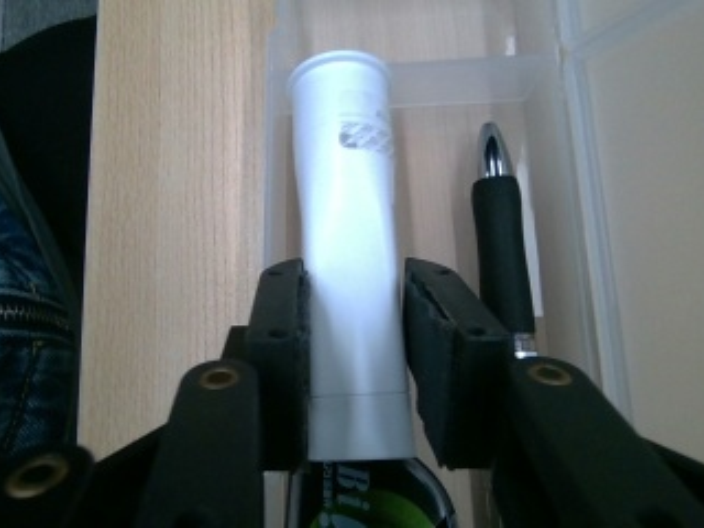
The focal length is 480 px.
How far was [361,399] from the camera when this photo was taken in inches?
3.49

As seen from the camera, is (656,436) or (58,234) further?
(58,234)

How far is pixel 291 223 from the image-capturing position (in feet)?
0.423

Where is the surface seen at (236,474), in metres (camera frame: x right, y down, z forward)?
(-0.013, 0.023, 0.052)

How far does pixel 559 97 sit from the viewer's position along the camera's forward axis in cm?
13.2

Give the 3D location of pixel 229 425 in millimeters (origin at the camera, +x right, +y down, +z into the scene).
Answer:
(-15, 20, 59)

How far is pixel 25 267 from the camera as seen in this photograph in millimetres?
169

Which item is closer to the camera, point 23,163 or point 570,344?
point 570,344

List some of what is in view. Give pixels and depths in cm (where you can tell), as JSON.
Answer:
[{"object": "white tube", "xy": [348, 221]}, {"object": "box", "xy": [562, 166], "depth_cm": 12.9}, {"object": "black-gripped pen", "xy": [502, 236], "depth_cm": 11.8}]

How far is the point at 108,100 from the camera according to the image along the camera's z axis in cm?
13.8

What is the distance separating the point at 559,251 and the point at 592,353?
26mm

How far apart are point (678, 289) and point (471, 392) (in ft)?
0.259

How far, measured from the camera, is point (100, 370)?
0.123 m

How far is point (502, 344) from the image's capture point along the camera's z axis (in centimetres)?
7.3

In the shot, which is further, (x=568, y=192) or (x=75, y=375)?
(x=75, y=375)

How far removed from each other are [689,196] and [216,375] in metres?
0.125

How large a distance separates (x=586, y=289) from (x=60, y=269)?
19.0 cm

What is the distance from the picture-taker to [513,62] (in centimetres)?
13.5
